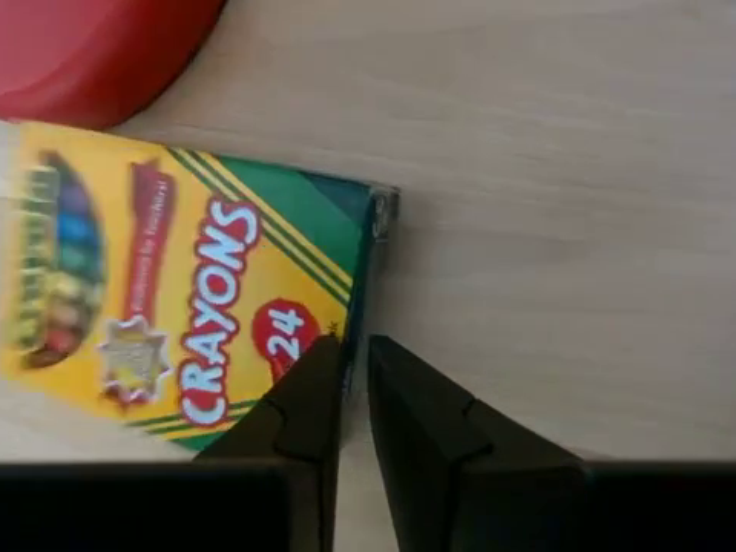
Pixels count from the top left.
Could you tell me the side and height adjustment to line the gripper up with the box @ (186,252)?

Shift it 3.8 cm to the left and 2.1 cm up.

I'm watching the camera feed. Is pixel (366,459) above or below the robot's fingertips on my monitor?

In the image, pixel (366,459) is below the robot's fingertips.

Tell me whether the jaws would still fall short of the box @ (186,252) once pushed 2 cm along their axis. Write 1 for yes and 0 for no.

0

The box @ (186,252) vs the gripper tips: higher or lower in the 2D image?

In the 2D image, the box @ (186,252) appears higher than the gripper tips.

